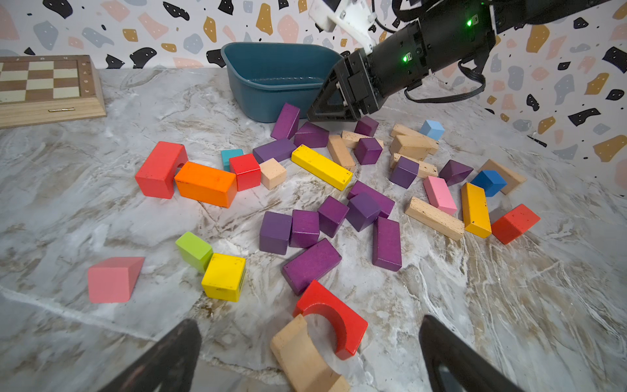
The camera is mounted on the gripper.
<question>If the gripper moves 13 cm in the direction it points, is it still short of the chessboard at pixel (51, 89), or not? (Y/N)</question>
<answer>Y</answer>
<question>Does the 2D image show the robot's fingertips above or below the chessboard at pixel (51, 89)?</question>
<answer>Below</answer>
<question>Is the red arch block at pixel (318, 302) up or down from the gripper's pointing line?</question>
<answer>Down</answer>
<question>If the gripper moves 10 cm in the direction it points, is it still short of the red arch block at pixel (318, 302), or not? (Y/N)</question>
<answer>N</answer>
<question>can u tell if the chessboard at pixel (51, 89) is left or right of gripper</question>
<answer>Left</answer>
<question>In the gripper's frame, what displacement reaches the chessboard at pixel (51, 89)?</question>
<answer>33.1 cm left, then 8.3 cm up, then 25.0 cm forward</answer>
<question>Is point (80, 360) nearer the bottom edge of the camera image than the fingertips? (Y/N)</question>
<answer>Y</answer>
